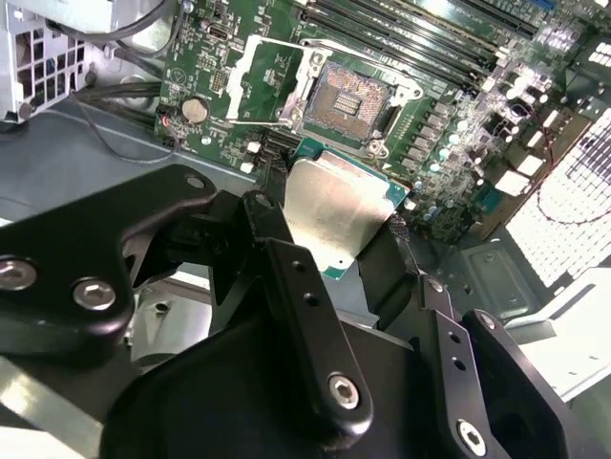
Measured from the camera, the surface at (x=57, y=139) is 0.28 meters away.
Seen from the camera, the surface at (x=148, y=167) lies at a depth of 0.30 meters.
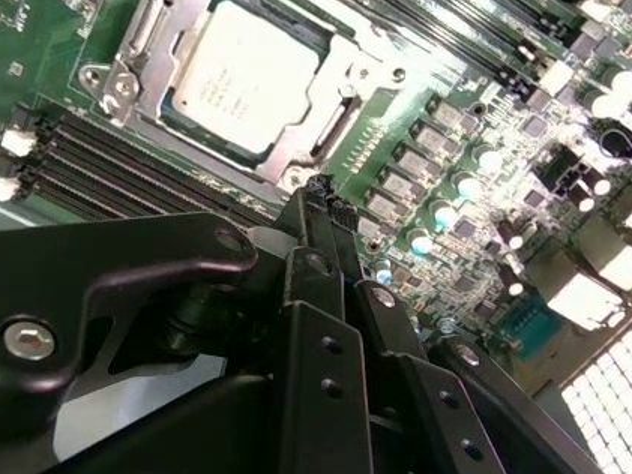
Measured from the camera, the cpu cover at (x=311, y=149) is 0.22 meters away.
Seen from the camera, the surface at (x=514, y=273) lies at a depth of 0.25 meters.
